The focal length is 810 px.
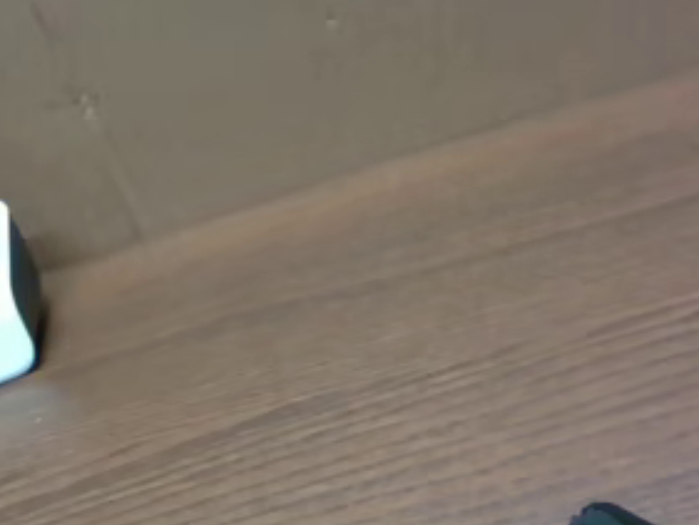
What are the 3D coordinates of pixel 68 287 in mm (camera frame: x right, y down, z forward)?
(-220, 20, 607)

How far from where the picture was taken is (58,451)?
16.78 inches

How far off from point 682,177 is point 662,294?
0.11m

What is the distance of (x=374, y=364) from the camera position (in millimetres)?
420

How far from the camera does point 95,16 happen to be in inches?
21.68

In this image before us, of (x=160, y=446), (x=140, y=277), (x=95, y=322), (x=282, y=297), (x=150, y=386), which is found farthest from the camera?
(x=140, y=277)

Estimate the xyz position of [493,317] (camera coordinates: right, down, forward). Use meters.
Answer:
(0.069, 0.027, 0.428)

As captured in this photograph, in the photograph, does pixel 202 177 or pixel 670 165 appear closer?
pixel 670 165

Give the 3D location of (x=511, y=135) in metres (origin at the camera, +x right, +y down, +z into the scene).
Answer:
(0.109, -0.089, 0.599)

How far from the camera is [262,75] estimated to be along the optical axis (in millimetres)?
582

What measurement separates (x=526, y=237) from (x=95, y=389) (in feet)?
0.87

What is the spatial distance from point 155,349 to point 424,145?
0.838 feet

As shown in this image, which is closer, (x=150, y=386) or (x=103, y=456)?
(x=103, y=456)

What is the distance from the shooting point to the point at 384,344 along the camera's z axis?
0.43 m

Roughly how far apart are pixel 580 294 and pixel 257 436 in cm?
17.2

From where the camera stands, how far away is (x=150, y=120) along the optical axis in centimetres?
59.1

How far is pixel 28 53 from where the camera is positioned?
559mm

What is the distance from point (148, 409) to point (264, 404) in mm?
72

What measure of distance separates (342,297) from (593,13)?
26.8 centimetres

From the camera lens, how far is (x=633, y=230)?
0.46m

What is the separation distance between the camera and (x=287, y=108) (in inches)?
23.44

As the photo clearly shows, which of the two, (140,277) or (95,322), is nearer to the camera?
(95,322)

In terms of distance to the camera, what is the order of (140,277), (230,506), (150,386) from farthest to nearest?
(140,277) → (150,386) → (230,506)
